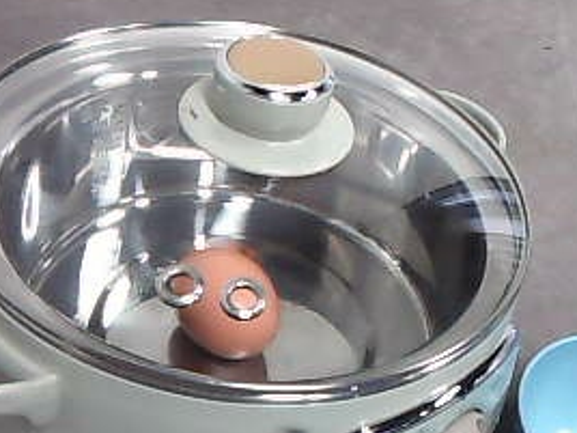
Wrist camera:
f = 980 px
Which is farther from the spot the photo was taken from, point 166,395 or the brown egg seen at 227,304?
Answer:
The brown egg seen at 227,304 is the more distant one.
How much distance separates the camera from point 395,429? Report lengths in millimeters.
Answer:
About 352 mm from the camera.
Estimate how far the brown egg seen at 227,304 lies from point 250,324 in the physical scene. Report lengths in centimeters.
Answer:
About 1.4 cm apart.
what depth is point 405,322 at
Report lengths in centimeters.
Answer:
It's 50.0 cm away.
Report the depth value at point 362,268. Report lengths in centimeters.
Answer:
Roughly 52.9 cm.
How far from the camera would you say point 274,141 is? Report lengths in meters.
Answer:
I'd estimate 0.396 m.
